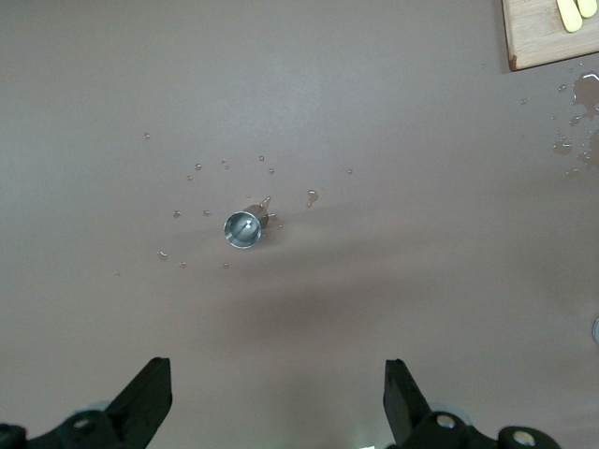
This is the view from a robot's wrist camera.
Question: In this picture, how far from the camera is pixel (261,58)? Use cm. A rough figure will do.
Answer: 54

Question: What depth does the camera see the jigger at pixel (244,227) at? Use cm. A rough figure will do.
Answer: 47

Question: Which one's nearer, pixel (70,47) or pixel (147,327)?
Answer: pixel (70,47)

